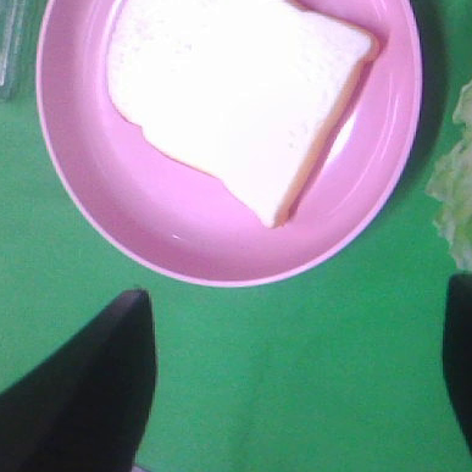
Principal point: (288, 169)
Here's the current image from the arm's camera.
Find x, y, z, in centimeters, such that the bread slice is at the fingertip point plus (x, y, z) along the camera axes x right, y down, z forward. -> (-2.7, -7.7, 18.4)
